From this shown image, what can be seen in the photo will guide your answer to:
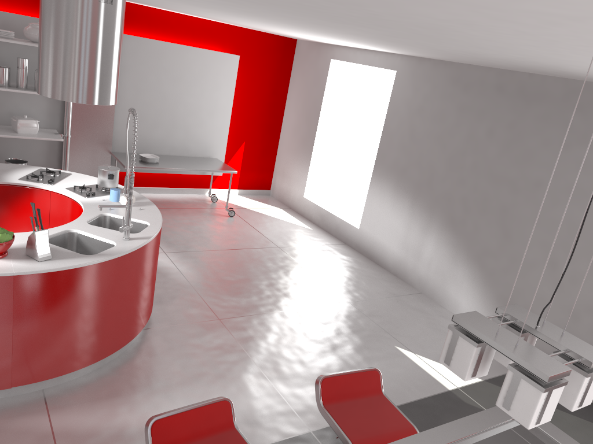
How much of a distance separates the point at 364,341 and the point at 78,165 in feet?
14.5

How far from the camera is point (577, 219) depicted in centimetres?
452

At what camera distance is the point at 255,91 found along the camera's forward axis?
8.07m

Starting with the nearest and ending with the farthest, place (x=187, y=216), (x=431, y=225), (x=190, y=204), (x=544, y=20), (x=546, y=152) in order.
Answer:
1. (x=544, y=20)
2. (x=546, y=152)
3. (x=431, y=225)
4. (x=187, y=216)
5. (x=190, y=204)

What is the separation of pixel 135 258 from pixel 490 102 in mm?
3813

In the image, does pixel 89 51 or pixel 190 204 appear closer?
pixel 89 51

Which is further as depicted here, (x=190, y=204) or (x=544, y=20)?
(x=190, y=204)

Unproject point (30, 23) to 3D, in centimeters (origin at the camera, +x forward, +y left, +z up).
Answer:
(568, 294, 220)

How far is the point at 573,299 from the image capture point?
4568 mm

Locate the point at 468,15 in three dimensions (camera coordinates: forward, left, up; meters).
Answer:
(1.97, -0.66, 0.79)

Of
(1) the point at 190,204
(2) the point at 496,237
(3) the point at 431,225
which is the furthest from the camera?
(1) the point at 190,204

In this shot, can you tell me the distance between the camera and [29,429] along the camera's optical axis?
3.01 metres

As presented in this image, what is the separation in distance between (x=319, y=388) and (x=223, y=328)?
2056 mm

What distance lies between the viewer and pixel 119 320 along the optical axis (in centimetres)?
364

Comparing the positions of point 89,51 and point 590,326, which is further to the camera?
point 590,326

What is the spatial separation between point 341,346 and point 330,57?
4.52 m

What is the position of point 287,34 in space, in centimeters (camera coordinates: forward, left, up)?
(699, 12, 256)

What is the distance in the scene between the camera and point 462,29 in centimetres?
245

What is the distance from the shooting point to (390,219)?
6468mm

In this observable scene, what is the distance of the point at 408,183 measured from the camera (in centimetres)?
620

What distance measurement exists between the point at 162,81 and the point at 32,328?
463 centimetres

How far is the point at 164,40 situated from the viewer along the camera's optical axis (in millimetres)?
7079

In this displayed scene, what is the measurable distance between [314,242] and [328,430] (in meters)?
3.73
